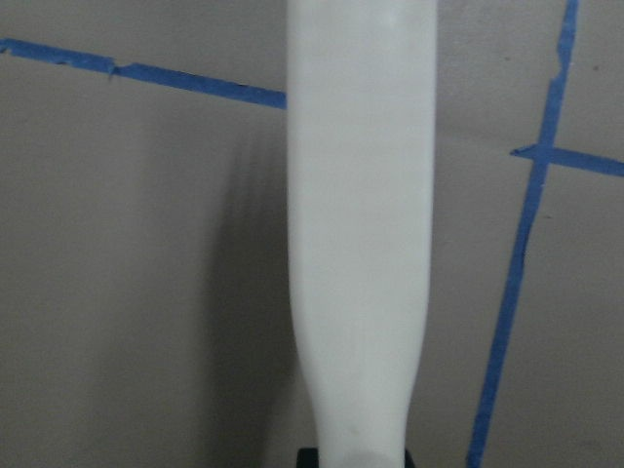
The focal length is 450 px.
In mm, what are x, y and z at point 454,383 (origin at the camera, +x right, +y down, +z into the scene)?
(89, 96, 285)

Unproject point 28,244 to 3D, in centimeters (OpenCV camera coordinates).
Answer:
(-17.7, 0.7, 28.0)

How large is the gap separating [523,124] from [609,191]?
69 millimetres

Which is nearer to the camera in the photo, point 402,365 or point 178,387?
point 402,365

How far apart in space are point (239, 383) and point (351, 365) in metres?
0.179

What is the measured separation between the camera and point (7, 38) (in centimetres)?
27.6

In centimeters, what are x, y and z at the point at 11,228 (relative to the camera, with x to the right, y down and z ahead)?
(-18.8, -0.2, 28.0)

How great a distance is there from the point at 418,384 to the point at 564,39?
0.234 meters

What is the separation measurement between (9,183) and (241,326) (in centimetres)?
16.9

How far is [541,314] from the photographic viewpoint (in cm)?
28.4

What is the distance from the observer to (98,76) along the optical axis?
10.92 inches

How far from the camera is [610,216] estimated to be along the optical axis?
0.282m

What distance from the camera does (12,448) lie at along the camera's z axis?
0.282 metres

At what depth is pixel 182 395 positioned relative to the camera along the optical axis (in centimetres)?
28.4

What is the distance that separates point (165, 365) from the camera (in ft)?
0.929

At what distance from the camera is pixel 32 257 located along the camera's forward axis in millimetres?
280

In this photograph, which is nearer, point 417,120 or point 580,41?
point 417,120

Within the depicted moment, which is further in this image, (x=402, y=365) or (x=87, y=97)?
(x=87, y=97)

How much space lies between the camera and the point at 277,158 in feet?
0.921

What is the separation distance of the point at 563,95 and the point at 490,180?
0.228ft

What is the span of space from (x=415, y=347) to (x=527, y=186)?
0.194 metres
